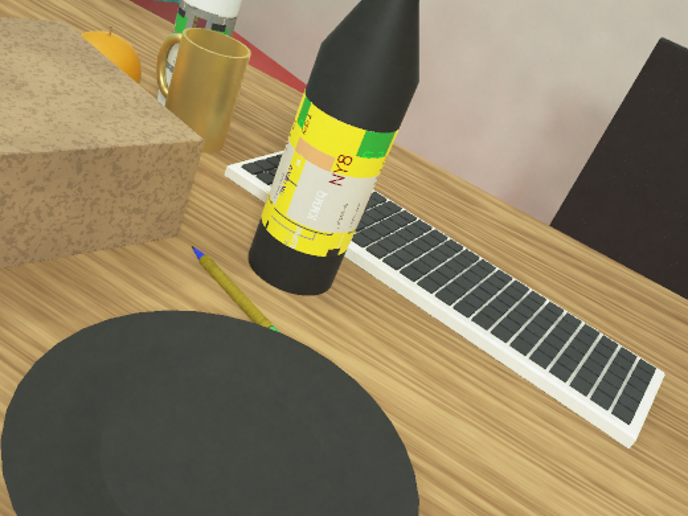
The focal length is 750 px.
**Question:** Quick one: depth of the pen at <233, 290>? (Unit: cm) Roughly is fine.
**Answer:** 56 cm

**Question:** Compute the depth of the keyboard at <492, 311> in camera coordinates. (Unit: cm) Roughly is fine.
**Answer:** 66 cm

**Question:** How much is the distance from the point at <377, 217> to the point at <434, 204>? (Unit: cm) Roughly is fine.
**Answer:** 14 cm

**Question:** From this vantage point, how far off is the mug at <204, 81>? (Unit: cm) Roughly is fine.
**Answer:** 71 cm

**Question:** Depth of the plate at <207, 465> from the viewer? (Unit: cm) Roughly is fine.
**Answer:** 42 cm

